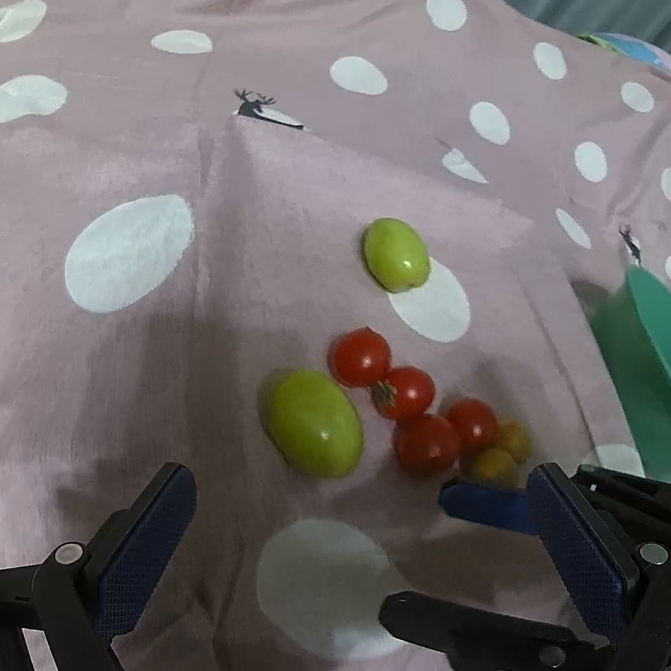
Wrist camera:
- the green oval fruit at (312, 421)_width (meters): 0.034
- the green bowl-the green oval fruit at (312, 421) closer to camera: green oval fruit
